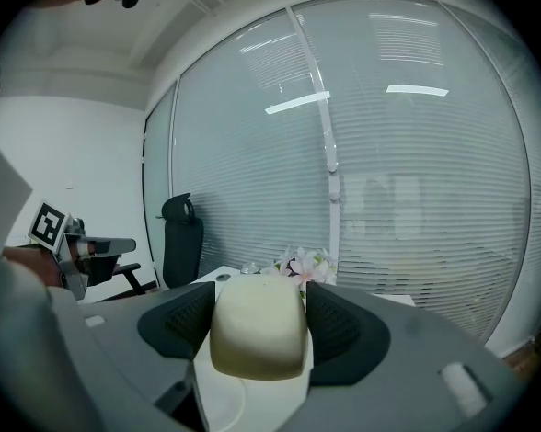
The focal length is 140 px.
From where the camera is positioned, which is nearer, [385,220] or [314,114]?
[385,220]

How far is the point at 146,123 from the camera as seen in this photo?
1227 millimetres

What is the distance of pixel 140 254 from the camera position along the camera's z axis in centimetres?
135.2

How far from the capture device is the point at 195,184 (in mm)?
804

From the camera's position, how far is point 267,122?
539mm

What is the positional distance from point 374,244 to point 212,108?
3.444 ft

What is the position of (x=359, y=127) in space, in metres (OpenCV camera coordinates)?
(0.307, -0.303, 0.387)

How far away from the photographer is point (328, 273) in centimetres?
28.7

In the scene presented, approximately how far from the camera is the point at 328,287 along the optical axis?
7.2 centimetres

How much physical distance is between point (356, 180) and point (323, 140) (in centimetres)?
18.5

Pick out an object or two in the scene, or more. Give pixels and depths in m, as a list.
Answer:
- pale cream bun (257, 324): 0.062 m

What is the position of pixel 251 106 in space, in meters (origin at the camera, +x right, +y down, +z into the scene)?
(-0.084, -0.527, 0.559)

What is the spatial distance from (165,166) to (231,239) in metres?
0.918

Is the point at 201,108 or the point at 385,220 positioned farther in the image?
the point at 201,108

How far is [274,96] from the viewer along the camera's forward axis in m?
0.504

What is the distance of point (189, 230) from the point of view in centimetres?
67.5

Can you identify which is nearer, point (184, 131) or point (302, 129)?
point (302, 129)

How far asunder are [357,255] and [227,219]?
0.608m
